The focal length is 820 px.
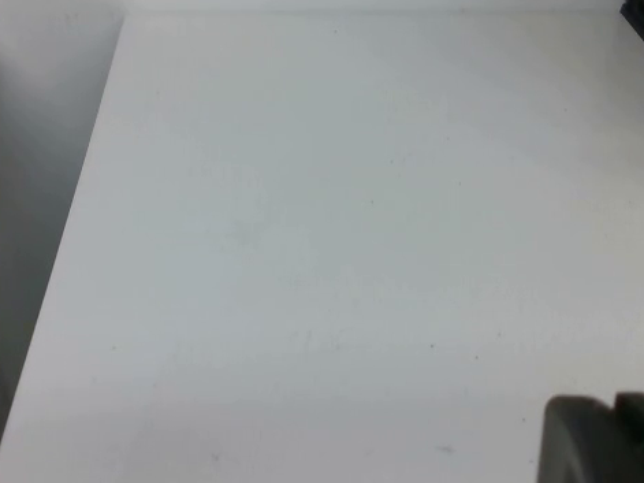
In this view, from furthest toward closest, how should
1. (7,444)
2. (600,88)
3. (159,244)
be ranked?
1. (600,88)
2. (159,244)
3. (7,444)

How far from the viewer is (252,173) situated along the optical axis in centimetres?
41.6

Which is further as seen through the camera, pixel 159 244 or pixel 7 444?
pixel 159 244

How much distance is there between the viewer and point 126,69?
1.623 feet

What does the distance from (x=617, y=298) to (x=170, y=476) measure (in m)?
0.203

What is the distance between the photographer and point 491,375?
32.0 cm

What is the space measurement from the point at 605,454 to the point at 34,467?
0.752 ft

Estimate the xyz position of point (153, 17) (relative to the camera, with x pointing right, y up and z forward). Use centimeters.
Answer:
(-11.3, 15.1, 55.3)

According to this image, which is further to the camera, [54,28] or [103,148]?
[54,28]

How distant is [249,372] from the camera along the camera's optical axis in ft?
1.026

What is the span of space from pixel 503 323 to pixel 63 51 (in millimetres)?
380

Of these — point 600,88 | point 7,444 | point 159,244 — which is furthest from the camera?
point 600,88

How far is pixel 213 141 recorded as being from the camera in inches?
17.21

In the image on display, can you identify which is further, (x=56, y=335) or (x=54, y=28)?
(x=54, y=28)

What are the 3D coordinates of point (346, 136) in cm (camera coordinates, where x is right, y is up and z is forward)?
(1.3, 5.7, 44.9)

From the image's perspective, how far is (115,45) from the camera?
0.571 m

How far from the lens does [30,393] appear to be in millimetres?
299

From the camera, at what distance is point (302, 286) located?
1.155 ft

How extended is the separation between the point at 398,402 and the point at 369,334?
0.035 meters

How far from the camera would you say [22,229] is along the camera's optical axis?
67.0 centimetres

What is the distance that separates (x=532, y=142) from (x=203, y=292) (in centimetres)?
21.2

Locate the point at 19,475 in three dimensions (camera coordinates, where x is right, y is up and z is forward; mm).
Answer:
(-101, -78, 273)

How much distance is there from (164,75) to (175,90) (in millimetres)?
20
